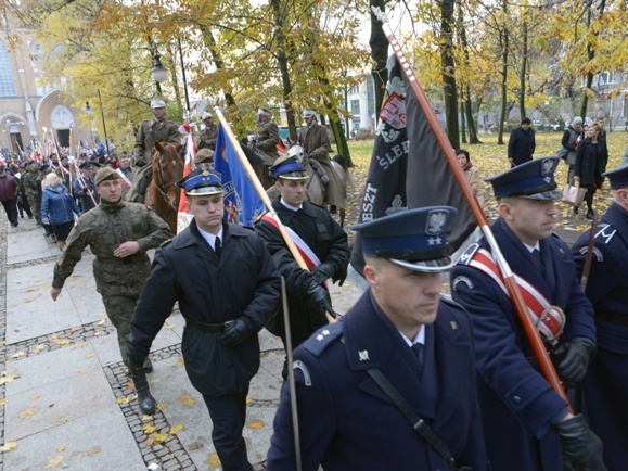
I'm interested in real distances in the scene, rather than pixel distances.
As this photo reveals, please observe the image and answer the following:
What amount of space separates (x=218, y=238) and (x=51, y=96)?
74.7 metres

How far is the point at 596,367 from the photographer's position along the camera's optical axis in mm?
3427

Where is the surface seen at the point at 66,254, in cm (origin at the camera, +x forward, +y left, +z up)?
(523, 258, -20)

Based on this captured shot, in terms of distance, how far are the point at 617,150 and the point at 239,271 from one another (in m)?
27.2

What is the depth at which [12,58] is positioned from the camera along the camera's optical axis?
66722mm

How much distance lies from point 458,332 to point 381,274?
0.44 meters

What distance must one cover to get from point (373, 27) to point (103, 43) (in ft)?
67.6

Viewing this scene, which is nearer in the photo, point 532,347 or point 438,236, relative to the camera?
point 438,236

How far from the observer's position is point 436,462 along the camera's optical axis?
1897mm

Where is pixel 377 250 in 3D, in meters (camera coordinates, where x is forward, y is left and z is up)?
(1.94, -0.25, -0.06)

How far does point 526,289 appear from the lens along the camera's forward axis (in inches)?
106

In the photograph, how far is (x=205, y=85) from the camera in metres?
12.2

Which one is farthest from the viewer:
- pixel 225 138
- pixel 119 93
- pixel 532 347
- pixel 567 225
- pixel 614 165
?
pixel 119 93

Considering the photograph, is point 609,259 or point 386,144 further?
point 386,144

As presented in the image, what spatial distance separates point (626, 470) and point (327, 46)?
339 inches

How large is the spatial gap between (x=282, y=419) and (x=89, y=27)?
1542cm

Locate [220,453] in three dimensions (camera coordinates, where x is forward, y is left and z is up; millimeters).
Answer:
(3568, 666, -1553)

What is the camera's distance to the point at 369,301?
1.97 meters

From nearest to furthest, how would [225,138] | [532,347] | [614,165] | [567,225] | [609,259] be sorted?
[532,347] → [609,259] → [225,138] → [567,225] → [614,165]

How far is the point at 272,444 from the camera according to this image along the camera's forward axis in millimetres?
2005

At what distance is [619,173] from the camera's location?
3.21 m

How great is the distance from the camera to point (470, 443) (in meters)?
2.10

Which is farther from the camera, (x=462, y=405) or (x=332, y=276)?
(x=332, y=276)
